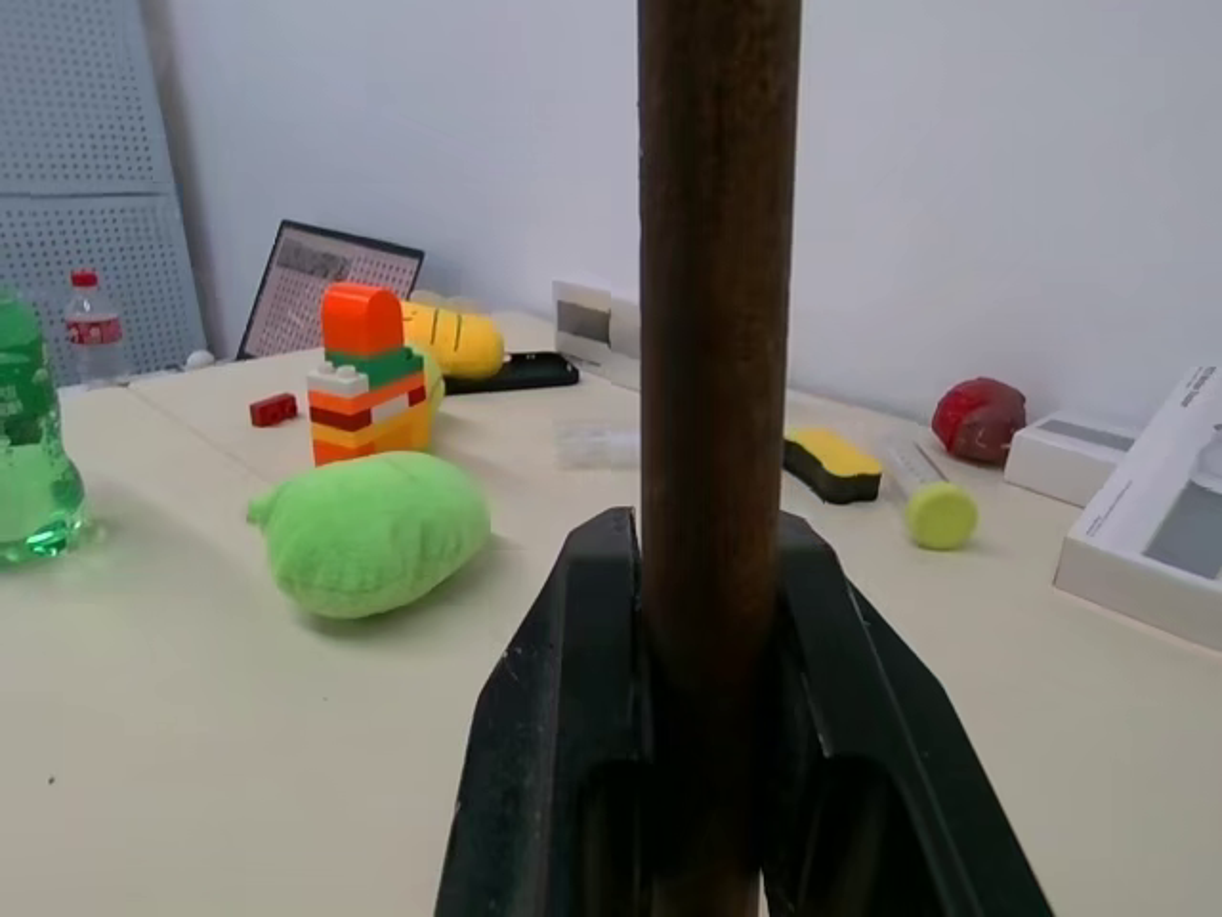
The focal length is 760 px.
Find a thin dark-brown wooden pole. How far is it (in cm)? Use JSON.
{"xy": [718, 58], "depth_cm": 5.5}
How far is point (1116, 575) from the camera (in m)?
0.347
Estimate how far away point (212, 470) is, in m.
0.440
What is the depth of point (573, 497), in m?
0.429
